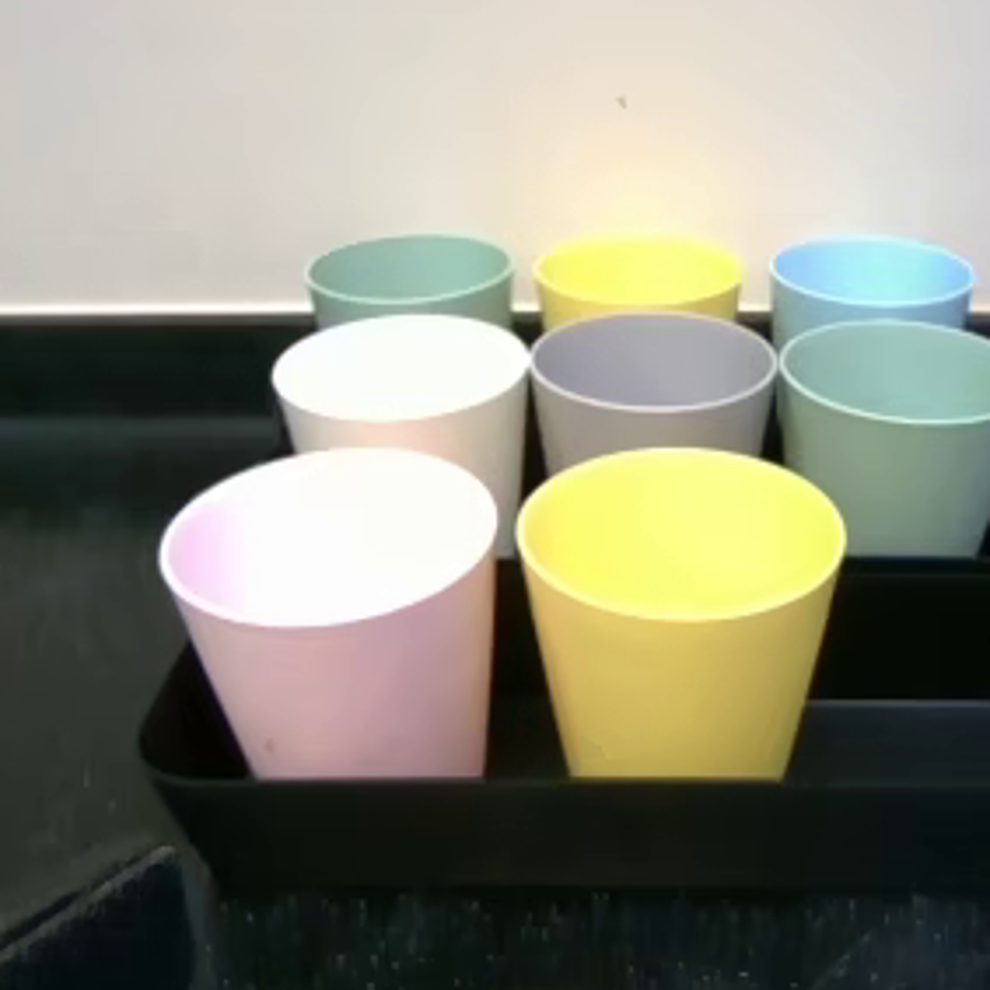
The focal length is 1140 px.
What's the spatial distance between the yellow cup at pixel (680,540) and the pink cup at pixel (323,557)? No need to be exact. 9 cm
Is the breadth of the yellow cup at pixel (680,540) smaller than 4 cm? nope
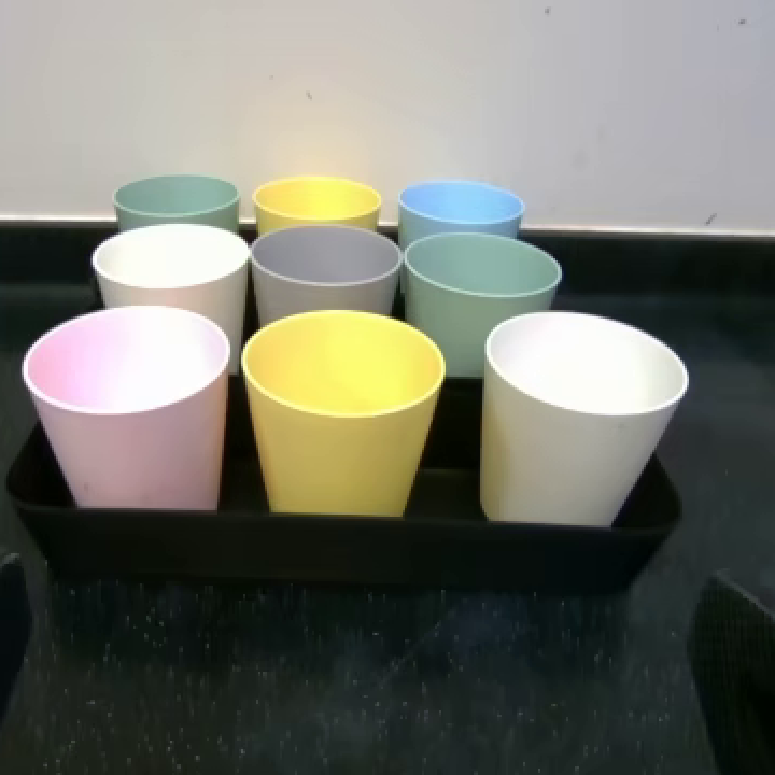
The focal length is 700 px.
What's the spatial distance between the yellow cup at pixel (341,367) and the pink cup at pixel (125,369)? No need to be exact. 9 cm
